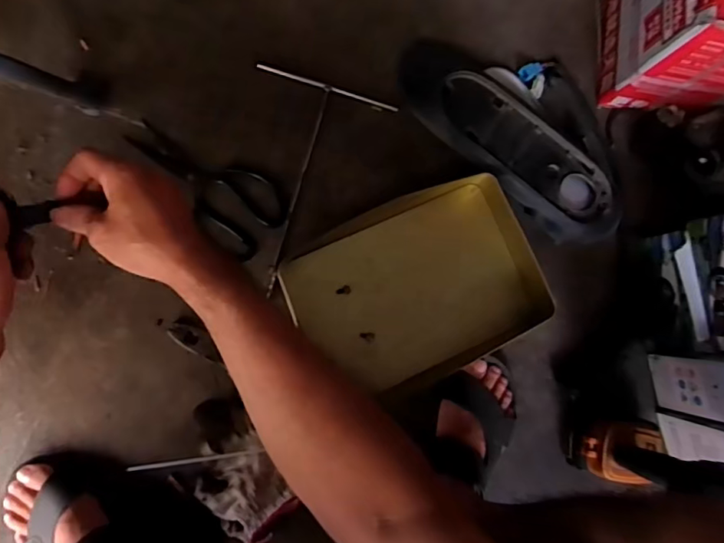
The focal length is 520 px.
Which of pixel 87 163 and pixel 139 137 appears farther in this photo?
pixel 139 137

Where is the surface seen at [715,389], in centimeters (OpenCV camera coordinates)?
(43.8, 14.7, 63.5)

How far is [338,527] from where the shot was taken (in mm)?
358

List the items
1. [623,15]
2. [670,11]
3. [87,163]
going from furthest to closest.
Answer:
[623,15] → [670,11] → [87,163]

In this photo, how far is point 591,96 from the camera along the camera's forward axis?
0.771 meters

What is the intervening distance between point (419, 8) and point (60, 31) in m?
0.482

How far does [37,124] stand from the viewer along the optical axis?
2.288 feet

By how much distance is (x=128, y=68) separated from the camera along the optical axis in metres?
0.684

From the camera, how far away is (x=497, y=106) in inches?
27.57

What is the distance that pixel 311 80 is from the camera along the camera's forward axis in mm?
700

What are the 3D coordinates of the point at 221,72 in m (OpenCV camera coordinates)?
(-0.188, -0.266, 0.693)

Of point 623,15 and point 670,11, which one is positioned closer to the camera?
point 670,11

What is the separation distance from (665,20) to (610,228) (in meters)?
0.261

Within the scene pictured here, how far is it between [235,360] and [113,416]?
0.365 meters

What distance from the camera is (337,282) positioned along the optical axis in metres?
0.685

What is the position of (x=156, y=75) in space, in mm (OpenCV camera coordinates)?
(-272, -259, 687)

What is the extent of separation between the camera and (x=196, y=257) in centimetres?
38.0

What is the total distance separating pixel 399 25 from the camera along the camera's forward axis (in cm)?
72.7

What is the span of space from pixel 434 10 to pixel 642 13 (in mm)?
273

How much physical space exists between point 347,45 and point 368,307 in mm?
363

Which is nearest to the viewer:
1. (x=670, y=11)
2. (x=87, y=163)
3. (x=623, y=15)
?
(x=87, y=163)

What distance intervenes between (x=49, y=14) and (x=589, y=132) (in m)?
0.765
